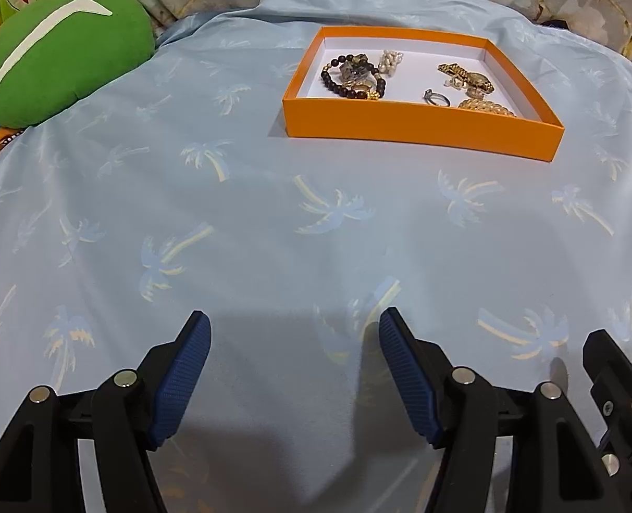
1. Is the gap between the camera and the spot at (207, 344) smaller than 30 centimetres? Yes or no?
yes
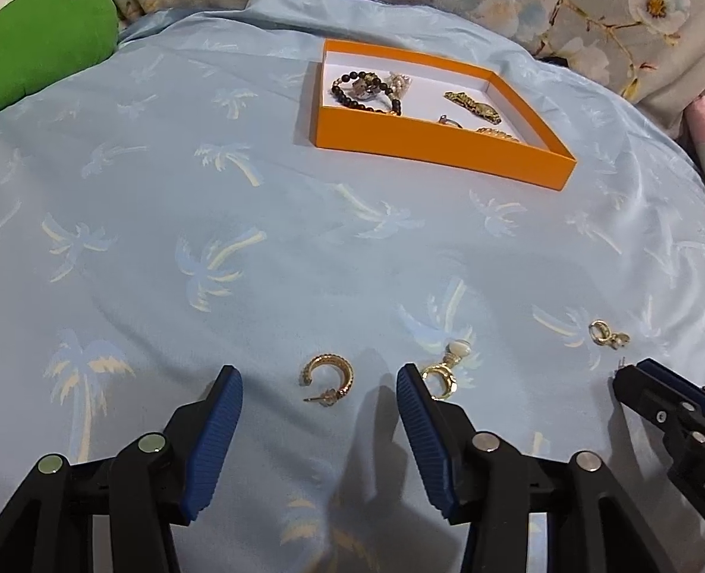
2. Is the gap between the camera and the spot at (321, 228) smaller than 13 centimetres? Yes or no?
no
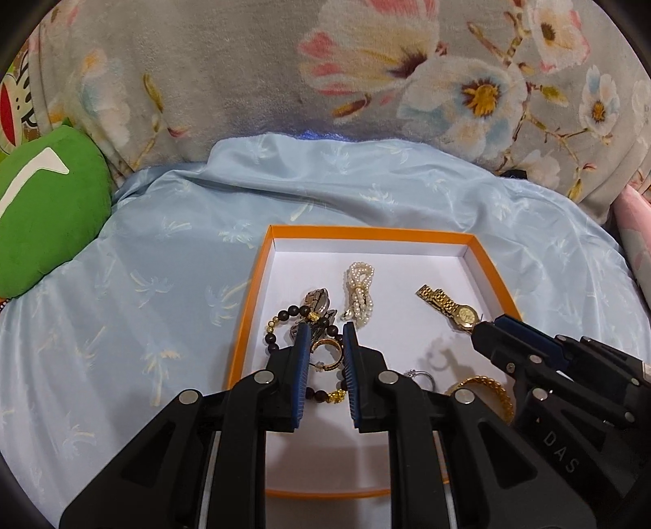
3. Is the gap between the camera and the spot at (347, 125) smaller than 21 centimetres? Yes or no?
no
